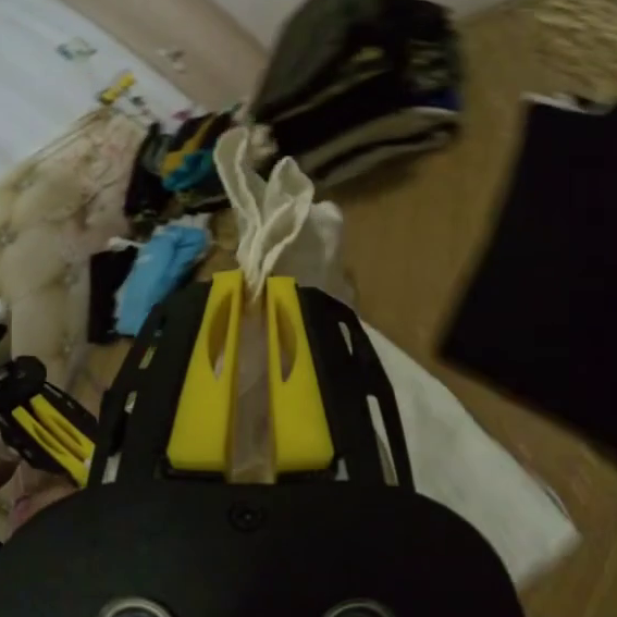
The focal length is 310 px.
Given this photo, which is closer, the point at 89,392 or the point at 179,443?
the point at 179,443

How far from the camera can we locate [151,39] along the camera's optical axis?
1456mm

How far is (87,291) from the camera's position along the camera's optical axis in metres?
1.159

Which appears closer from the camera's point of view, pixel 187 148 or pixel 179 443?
pixel 179 443

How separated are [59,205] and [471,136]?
155.2cm

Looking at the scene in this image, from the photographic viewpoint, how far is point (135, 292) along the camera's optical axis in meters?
0.860

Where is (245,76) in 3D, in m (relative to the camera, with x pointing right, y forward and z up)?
(-0.463, 2.116, 1.970)

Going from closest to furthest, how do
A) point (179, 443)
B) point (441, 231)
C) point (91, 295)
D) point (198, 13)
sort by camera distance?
point (179, 443), point (441, 231), point (91, 295), point (198, 13)

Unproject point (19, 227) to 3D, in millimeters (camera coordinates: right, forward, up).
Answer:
(-1245, 907, 336)

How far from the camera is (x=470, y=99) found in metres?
0.509

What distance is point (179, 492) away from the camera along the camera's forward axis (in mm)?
48

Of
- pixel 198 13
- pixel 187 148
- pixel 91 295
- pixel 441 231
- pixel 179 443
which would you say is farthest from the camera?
pixel 198 13

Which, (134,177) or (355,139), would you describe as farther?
(134,177)

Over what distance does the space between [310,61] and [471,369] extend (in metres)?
0.524

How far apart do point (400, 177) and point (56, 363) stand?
1478mm

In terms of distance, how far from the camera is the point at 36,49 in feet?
2.793

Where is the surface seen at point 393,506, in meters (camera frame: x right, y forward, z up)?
(0.018, 0.052, -0.038)

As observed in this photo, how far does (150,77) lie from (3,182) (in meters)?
1.202

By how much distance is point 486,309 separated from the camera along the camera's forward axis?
1.044 ft

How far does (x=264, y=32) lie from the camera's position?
219.4 centimetres

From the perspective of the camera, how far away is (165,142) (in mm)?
991

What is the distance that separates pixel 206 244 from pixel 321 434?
33.51 inches

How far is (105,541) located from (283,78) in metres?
0.647
